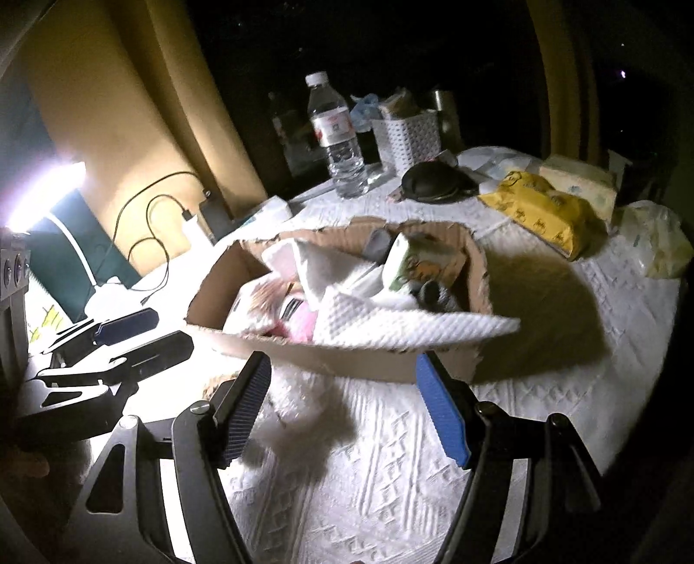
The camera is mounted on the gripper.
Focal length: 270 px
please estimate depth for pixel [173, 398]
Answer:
23.5 centimetres
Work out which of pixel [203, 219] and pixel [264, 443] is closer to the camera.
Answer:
pixel [264, 443]
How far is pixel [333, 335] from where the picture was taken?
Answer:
16.6 centimetres
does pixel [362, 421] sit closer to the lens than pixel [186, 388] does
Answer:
yep
